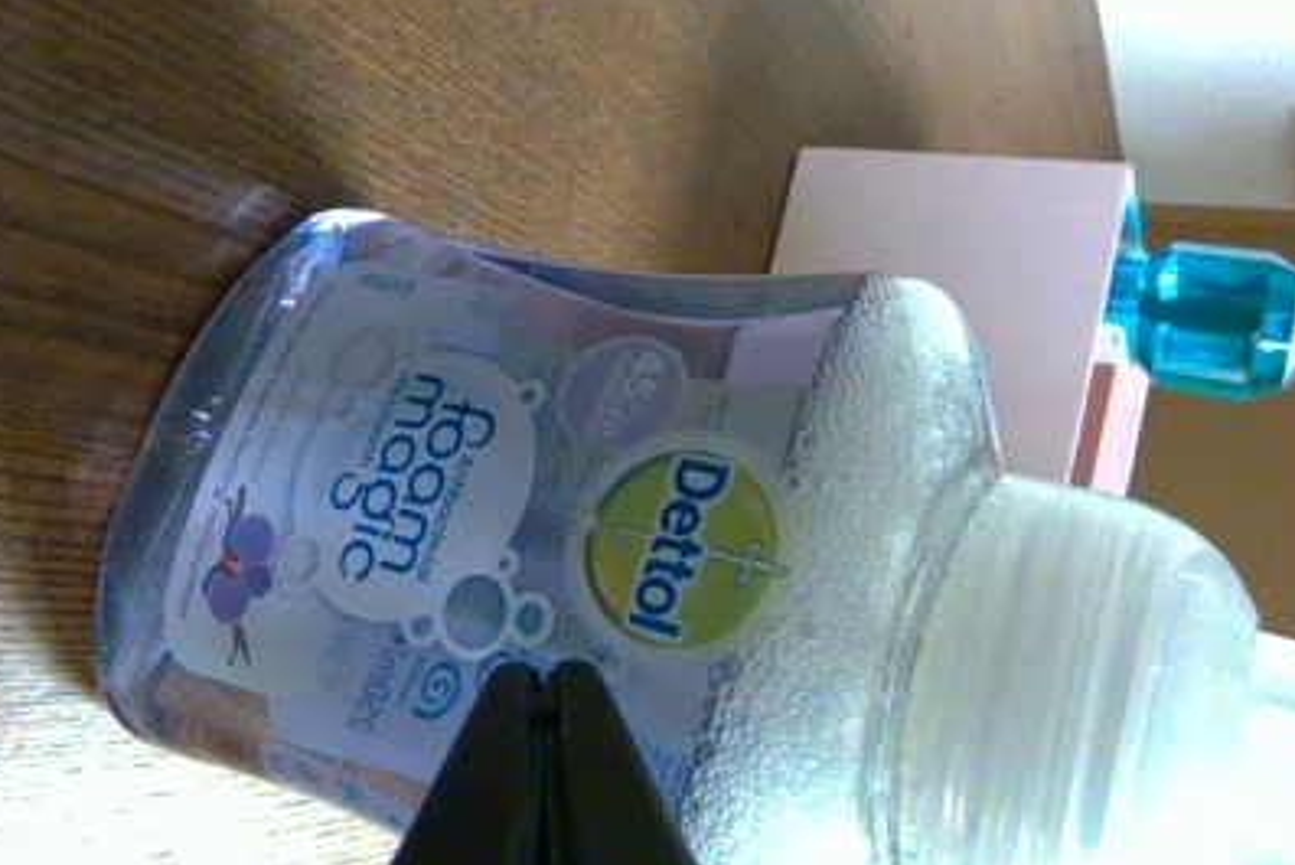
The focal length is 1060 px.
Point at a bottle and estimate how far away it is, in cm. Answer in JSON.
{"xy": [503, 458], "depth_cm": 12.4}
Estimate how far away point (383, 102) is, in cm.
17.8
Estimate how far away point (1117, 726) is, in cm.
9.8
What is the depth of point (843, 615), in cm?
10.5
